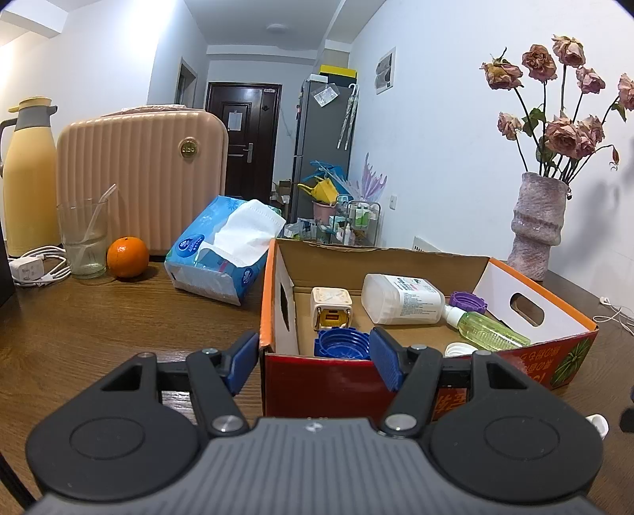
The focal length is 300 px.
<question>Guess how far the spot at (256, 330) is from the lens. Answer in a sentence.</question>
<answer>The scene depth at the spot at (256, 330) is 0.29 m.</answer>
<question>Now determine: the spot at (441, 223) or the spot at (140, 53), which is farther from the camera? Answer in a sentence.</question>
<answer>Checking the spot at (441, 223) against the spot at (140, 53), the farther from the camera turns out to be the spot at (140, 53).</answer>
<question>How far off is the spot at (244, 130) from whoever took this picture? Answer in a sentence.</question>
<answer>The spot at (244, 130) is at a depth of 4.24 m.</answer>
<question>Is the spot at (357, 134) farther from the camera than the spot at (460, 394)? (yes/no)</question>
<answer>yes</answer>
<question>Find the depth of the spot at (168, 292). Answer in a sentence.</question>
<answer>The spot at (168, 292) lies at roughly 0.34 m from the camera.</answer>
